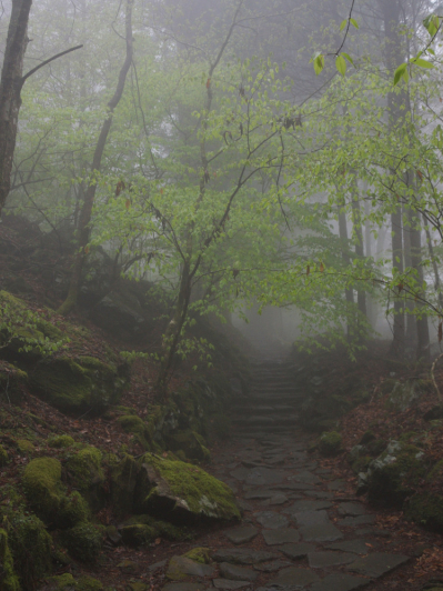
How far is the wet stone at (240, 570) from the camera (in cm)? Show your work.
Edges: (218, 567), (257, 577)
Actual size ~ 39.4 cm
Size in pixels = sqrt((257 - 218)**2 + (577 - 567)**2) = 40 px
Focal length ~ 450 px
Depth = focal length * actual size / size in pixels = 450 * 39.4 / 40 = 443.2 cm
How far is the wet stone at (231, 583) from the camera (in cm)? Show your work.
Edges: (212, 580), (249, 585)
Actual size ~ 35.4 cm
Size in pixels = sqrt((249 - 212)**2 + (585 - 580)**2) = 37 px
Depth = focal length * actual size / size in pixels = 450 * 35.4 / 37 = 430.5 cm
